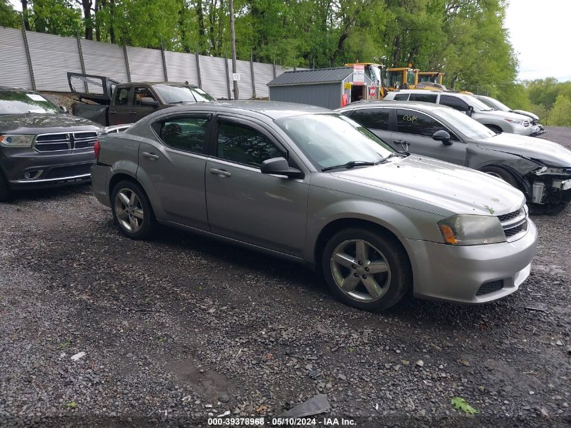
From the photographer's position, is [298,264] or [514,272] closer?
[514,272]

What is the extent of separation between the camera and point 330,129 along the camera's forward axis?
4500 millimetres

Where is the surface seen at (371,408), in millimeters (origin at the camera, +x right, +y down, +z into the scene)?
(497, 1133, 2584)

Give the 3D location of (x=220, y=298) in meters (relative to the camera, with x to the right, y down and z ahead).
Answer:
(-0.57, 0.74, 3.91)

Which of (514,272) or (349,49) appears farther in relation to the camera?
(349,49)

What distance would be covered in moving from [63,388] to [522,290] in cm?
384

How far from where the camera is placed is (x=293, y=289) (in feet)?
13.5

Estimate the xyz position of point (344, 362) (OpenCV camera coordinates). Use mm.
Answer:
(402, 1005, 3016)

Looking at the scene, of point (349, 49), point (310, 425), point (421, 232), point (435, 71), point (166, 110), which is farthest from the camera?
point (435, 71)

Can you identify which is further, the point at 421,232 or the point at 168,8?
the point at 168,8

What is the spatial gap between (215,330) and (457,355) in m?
1.76

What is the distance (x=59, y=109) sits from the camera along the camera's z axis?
29.1 feet

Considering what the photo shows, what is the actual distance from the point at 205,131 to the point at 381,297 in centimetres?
242

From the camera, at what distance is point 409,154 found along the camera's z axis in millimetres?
4798

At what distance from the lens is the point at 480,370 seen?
9.64ft

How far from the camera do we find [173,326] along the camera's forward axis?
3443 mm

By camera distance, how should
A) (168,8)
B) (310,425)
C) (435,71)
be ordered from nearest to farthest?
1. (310,425)
2. (168,8)
3. (435,71)

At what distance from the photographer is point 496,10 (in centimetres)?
4674

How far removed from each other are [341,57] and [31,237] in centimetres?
3632

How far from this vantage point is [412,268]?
3380mm

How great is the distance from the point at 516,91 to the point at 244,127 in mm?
62506

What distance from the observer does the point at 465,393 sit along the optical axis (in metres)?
2.71

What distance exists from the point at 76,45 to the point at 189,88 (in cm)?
1156
